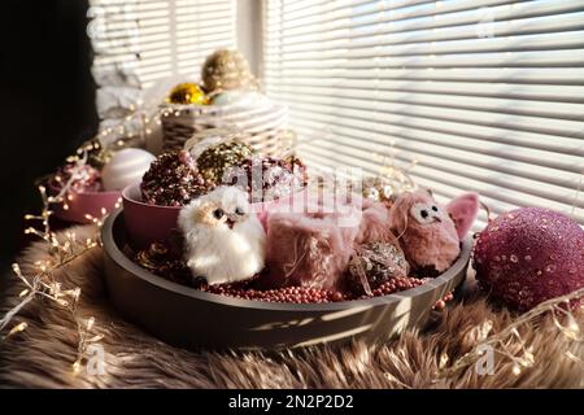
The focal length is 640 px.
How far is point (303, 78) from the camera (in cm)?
122.4
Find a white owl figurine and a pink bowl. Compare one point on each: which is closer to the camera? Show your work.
White owl figurine: pixel (222, 236), depth ≈ 58.6 cm
Pink bowl: pixel (168, 217), depth ≈ 65.7 cm
Comparison: 58.6 < 65.7
Closer: white owl figurine
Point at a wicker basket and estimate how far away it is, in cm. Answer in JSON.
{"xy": [226, 116], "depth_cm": 98.3}
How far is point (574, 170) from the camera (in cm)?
71.0
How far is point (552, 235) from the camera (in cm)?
59.9
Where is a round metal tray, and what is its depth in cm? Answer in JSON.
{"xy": [257, 317], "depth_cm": 54.8}
